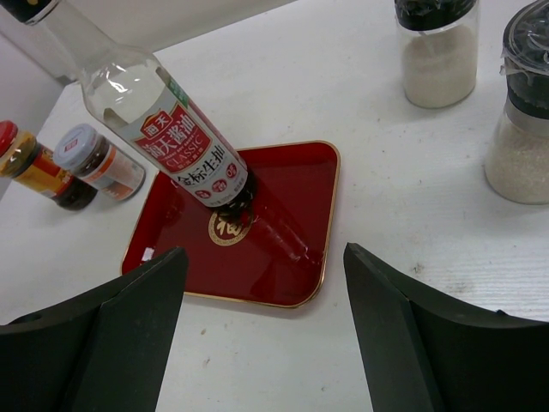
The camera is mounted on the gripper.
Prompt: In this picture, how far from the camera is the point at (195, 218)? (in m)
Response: 0.386 m

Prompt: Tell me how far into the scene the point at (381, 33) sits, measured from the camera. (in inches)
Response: 15.9 in

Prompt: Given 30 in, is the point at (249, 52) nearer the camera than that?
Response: Yes

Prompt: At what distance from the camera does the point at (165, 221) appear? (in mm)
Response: 404 mm

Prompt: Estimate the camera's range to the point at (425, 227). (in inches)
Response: 10.9 in

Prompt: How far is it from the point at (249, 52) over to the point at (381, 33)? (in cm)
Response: 19.5 cm

